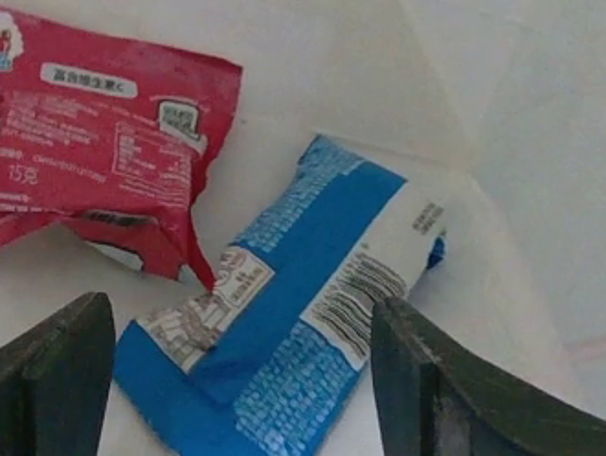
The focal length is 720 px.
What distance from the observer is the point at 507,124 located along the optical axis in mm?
315

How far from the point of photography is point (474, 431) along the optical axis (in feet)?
0.263

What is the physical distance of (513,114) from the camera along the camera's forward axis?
1.045ft

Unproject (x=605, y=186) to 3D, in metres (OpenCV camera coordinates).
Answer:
(0.126, -0.017, 0.307)

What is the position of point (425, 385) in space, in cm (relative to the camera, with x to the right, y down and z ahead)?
(1.7, 2.2, 10.0)

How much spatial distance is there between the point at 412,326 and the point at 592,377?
0.149 meters

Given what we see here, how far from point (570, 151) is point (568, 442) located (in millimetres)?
261

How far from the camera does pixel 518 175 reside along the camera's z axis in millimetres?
297

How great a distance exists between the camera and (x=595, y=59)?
36.1 centimetres

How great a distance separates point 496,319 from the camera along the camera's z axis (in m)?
0.251

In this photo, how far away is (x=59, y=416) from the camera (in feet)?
0.357

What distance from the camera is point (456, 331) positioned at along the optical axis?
0.243m

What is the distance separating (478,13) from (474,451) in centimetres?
31.6

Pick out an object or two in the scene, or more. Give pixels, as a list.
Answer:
- blue packet (289, 348)
- red packet (94, 151)
